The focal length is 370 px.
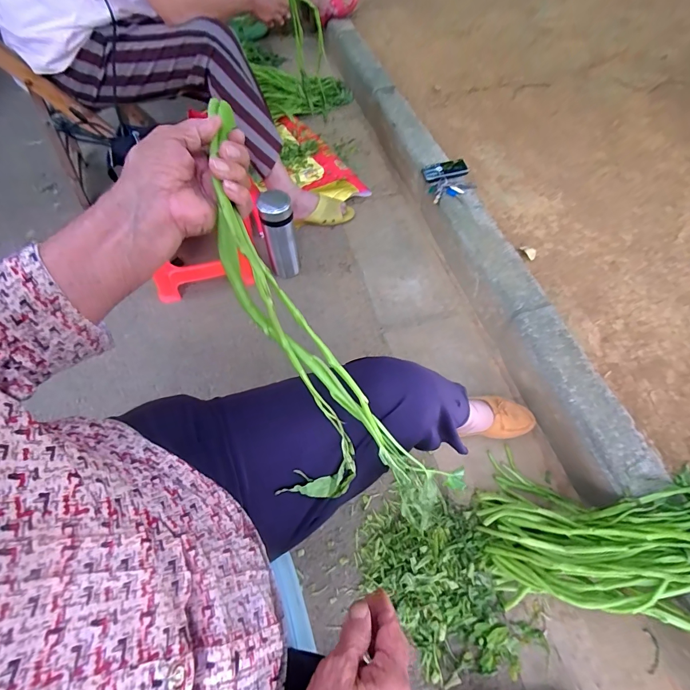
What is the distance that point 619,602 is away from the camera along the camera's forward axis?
1.847ft

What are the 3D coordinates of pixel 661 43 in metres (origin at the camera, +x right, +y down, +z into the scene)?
(1.232, -1.174, 1.440)

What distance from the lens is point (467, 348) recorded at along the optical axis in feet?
2.982

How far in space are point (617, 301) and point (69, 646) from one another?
1085mm

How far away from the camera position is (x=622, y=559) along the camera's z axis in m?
0.587

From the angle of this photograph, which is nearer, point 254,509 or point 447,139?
point 254,509

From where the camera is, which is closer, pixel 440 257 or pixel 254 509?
pixel 254 509

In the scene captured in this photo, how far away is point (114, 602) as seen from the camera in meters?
0.202

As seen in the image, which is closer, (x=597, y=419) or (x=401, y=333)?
(x=597, y=419)

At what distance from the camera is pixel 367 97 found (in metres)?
1.292

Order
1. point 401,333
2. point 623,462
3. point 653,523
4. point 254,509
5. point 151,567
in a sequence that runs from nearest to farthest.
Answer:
point 151,567, point 254,509, point 653,523, point 623,462, point 401,333

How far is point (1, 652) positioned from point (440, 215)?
1048mm

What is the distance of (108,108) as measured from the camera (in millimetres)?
966

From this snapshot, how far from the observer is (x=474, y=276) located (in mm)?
916

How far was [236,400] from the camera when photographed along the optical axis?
42.7 cm

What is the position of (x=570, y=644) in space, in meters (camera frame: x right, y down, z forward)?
(0.381, 0.507, 0.627)

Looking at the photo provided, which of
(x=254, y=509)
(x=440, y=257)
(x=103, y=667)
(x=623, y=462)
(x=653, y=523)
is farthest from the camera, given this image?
(x=440, y=257)

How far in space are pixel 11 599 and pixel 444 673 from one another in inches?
26.76

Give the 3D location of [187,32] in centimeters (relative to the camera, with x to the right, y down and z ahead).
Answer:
(-35.0, -69.7, 82.6)

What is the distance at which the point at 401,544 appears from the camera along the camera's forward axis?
0.680 metres

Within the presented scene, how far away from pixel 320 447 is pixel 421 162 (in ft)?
3.120

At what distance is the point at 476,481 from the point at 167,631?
678 millimetres

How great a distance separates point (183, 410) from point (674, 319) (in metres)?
1.055
